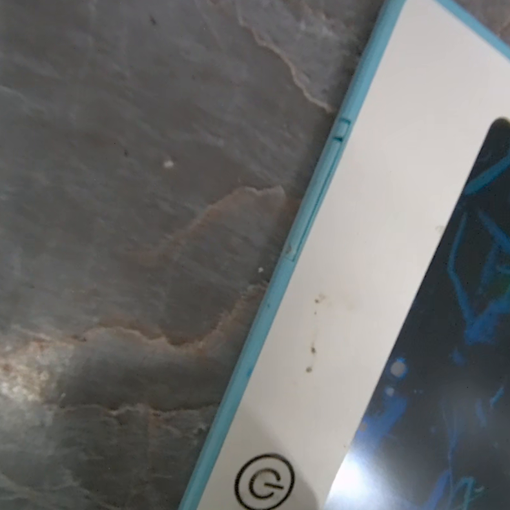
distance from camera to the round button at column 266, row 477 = 4 inches
